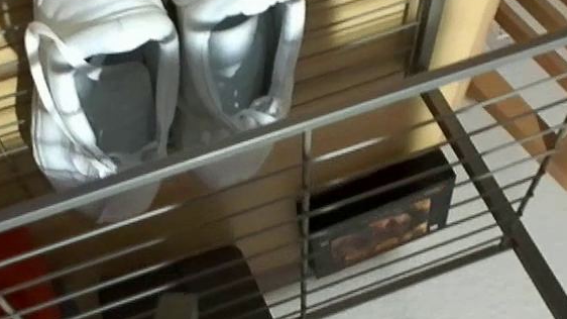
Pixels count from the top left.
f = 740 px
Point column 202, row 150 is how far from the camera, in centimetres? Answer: 39.6 cm.
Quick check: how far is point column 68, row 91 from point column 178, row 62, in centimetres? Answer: 7.5 cm.
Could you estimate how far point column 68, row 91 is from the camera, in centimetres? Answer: 47.2 cm.
